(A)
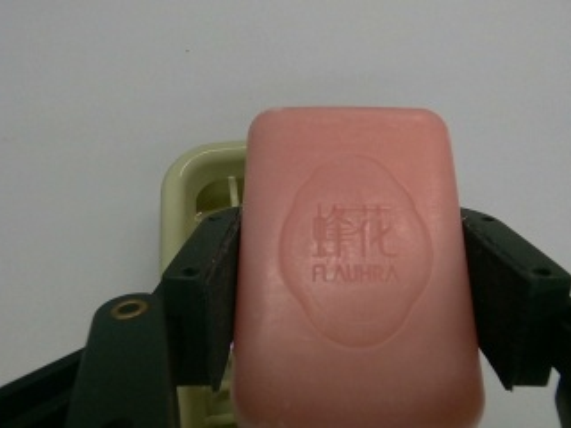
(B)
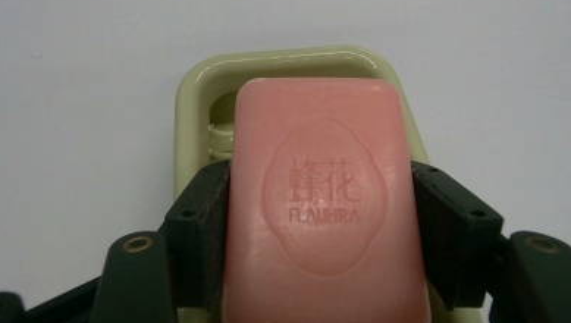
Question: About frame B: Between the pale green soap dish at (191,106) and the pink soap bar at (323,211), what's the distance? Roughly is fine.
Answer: 65 millimetres

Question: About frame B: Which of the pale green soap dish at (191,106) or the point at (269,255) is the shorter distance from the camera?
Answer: the point at (269,255)

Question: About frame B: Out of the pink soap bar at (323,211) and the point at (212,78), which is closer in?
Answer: the pink soap bar at (323,211)

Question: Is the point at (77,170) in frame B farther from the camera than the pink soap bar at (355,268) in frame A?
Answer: yes

